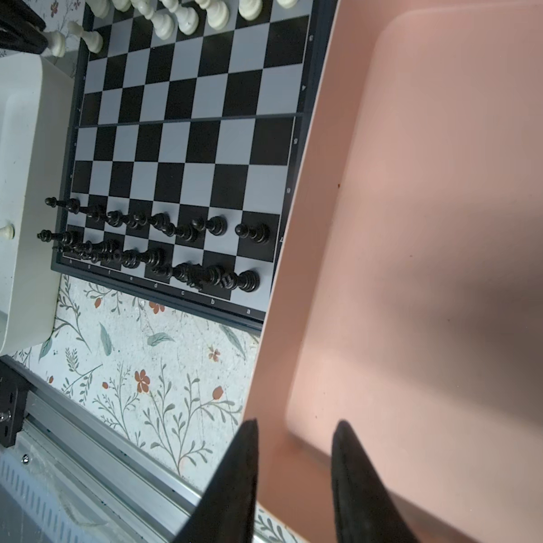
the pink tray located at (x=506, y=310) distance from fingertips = 117 mm
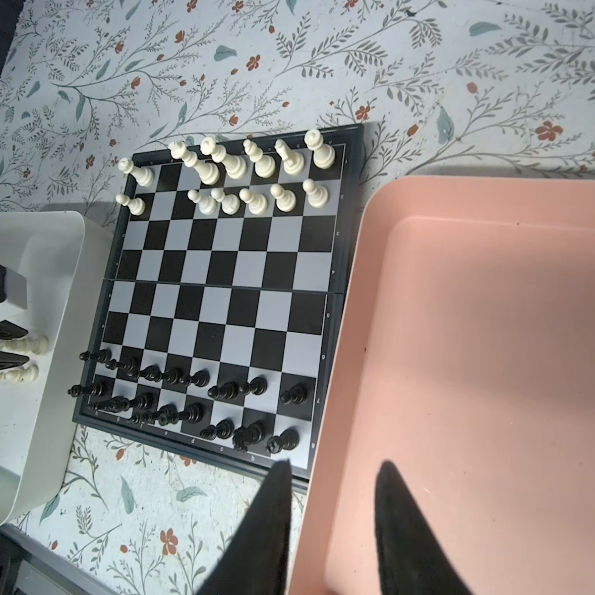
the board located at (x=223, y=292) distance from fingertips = 203 mm
